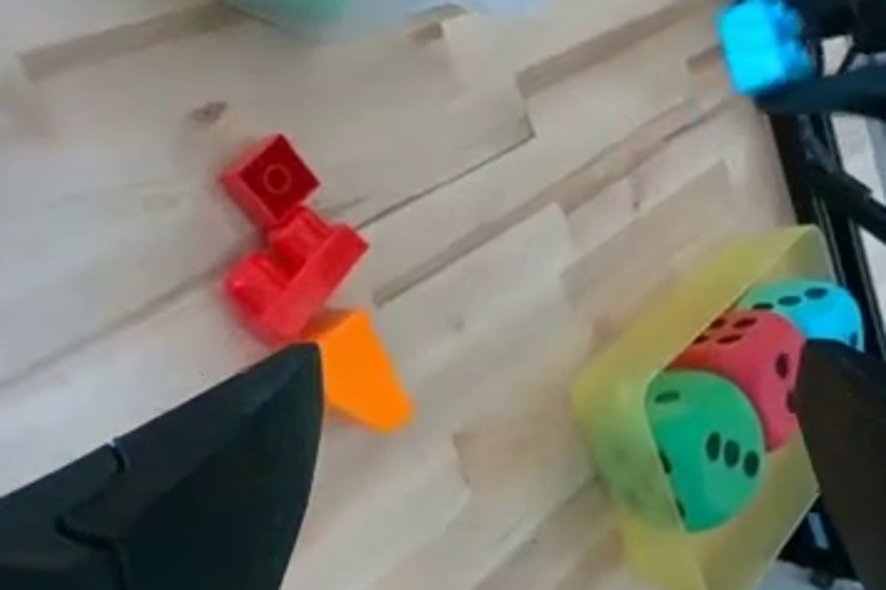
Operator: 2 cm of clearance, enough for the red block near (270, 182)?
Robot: nope
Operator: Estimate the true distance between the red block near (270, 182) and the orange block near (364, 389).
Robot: roughly 11.0 cm
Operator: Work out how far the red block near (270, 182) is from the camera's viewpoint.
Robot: The red block near (270, 182) sits about 38.4 cm away.
